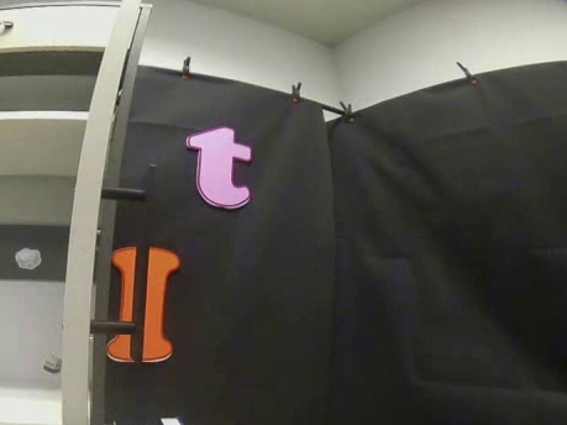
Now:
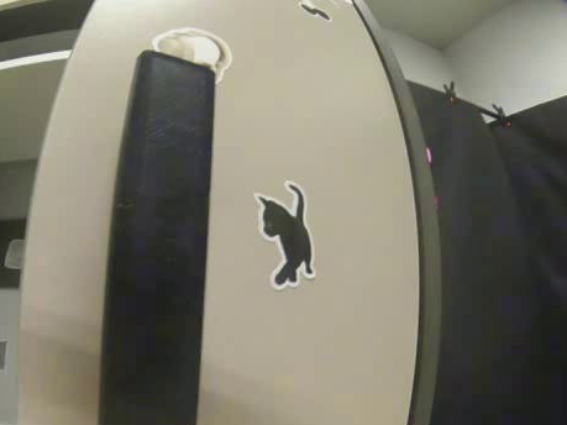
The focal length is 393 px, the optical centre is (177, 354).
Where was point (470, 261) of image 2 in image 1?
[277, 245]
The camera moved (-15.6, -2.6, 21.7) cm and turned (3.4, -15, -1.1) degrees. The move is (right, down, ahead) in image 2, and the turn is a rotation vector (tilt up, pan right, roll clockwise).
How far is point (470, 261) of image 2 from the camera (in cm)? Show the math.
Match in image 1: (277, 245)
Lens distortion: too large to triangulate
Depth ≈ 72.7 cm
